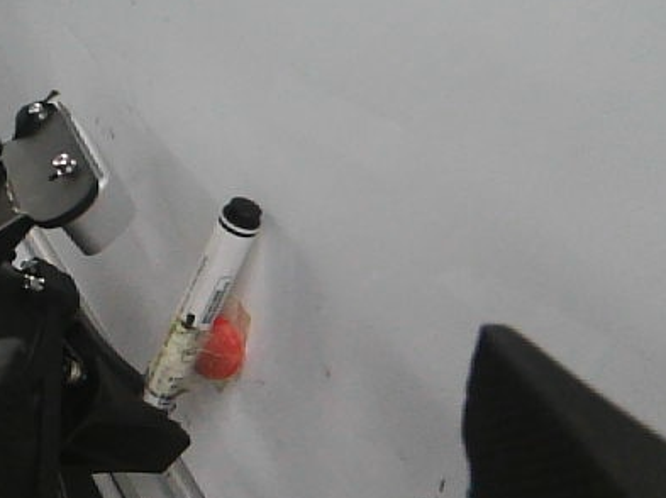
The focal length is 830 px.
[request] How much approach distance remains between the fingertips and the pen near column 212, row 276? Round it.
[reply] roughly 0.19 meters
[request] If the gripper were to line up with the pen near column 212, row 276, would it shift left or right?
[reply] left
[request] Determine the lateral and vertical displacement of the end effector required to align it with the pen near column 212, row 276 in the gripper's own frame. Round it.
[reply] left by 0.02 meters / down by 0.08 meters
